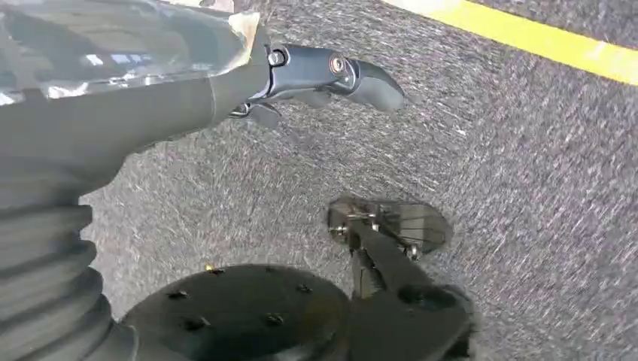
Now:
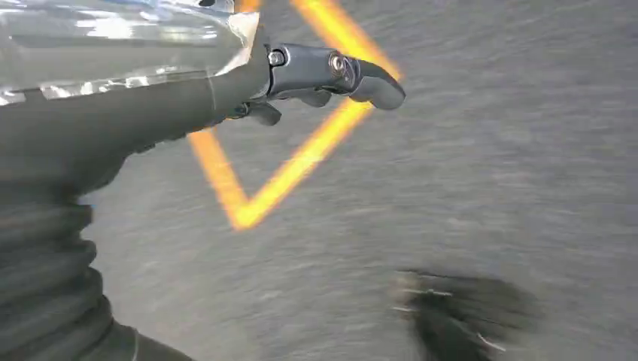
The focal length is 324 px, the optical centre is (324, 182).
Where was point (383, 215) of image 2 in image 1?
[336, 181]
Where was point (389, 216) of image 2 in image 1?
[341, 182]
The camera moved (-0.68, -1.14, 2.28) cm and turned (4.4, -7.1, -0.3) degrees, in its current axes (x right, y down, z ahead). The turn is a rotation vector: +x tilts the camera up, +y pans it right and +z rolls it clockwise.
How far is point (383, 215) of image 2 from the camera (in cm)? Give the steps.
Same point in image 1: (336, 181)
Lens distortion: small
With the camera's turn undone = (336, 181) rotated by (-4.4, 7.1, 0.3) degrees = (377, 206)
Parallax in y = 206 - 215 = -9 px, too small to triangulate
Depth ≈ 50.8 cm
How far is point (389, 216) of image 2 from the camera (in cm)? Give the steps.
Same point in image 1: (341, 182)
Lens distortion: small
With the camera's turn undone = (341, 182) rotated by (-4.4, 7.1, 0.3) degrees = (382, 207)
Parallax in y = 207 - 216 = -9 px, too small to triangulate
Depth ≈ 50.4 cm
